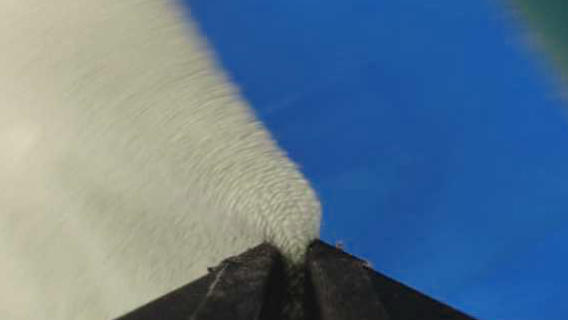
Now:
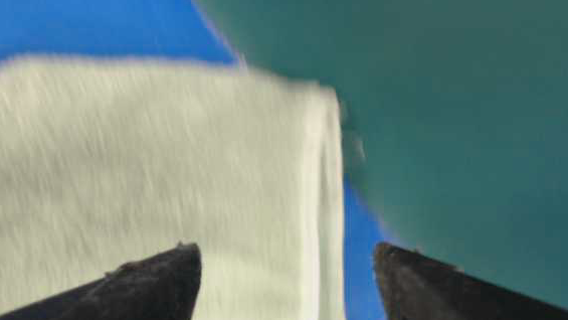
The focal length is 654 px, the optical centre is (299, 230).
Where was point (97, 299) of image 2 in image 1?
on the gripper
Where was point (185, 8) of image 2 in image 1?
out of view
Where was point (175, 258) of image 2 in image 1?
on the gripper
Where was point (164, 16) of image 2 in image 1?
out of view
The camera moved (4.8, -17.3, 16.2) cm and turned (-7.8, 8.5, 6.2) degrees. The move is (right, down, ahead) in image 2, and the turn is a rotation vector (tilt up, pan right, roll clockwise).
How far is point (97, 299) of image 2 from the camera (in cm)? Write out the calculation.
In image 1: it moves with the camera, so can't triangulate
Depth by eye ≈ 10.5 cm
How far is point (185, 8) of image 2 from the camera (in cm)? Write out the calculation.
In image 1: out of view, so can't triangulate
Depth by eye ≈ 29.8 cm
